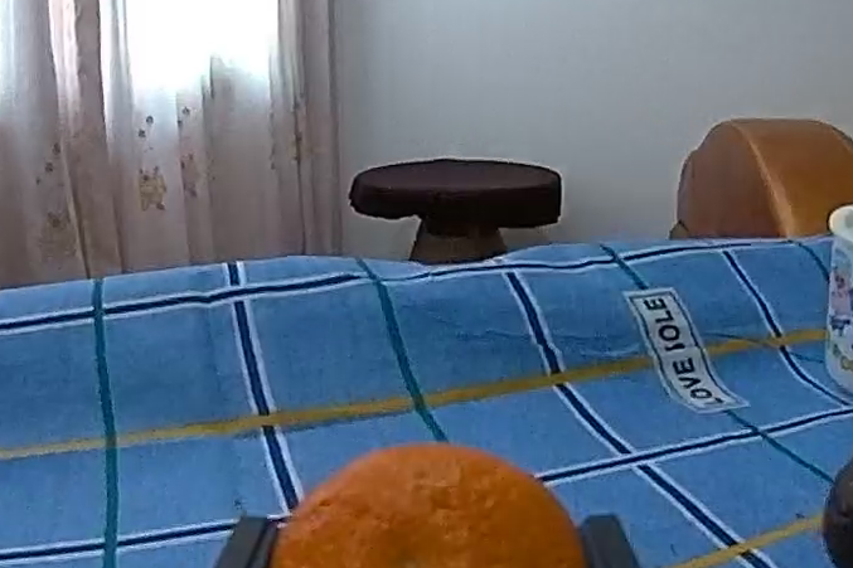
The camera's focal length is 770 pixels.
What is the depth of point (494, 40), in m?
2.388
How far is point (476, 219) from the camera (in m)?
2.088
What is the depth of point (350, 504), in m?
0.101
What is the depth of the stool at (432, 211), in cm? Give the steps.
Actual size: about 56.7 cm
Edges: (355, 211), (560, 211)
Size in pixels = 560 - 355 = 205 px
Distance = focal length * actual size / size in pixels = 770 * 56.7 / 205 = 213.0 cm
